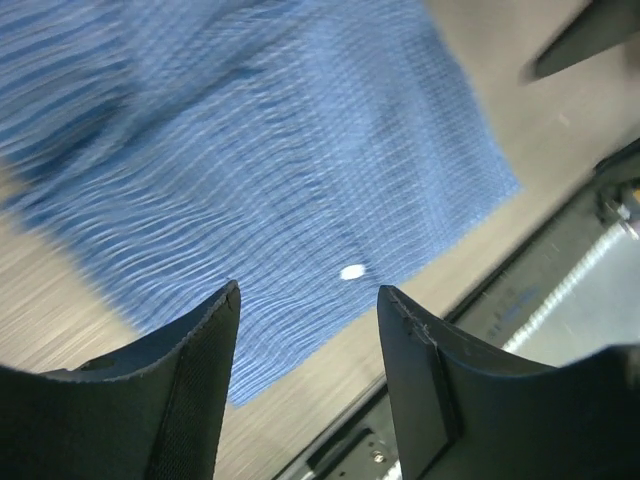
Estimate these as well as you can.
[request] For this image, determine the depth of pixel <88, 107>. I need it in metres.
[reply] Approximately 0.183 m.
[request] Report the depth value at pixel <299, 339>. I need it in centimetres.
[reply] I'd estimate 27.5 cm.
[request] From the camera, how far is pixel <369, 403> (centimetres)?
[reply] Close to 39.4 cm.
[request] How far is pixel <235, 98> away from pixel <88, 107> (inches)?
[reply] That's roughly 2.7 in.
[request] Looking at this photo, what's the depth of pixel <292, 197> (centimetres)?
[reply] It's about 23.2 cm away.
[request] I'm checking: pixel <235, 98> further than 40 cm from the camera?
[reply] No.
